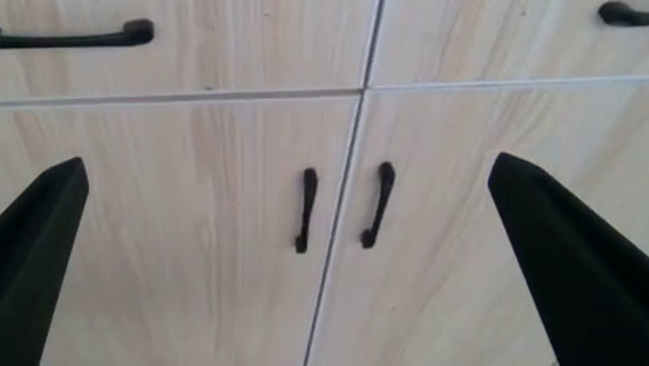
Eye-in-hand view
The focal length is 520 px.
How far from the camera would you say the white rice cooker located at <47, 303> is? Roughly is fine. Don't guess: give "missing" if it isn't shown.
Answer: missing
Estimate depth: point <266, 263>. Roughly is fine.
Answer: The depth is 643 mm.
What's the range from the camera to the cabinet doors located at <223, 241>? Roughly is fine. Don't guess: give "missing" if it isn't shown.
Answer: 590 mm or so.
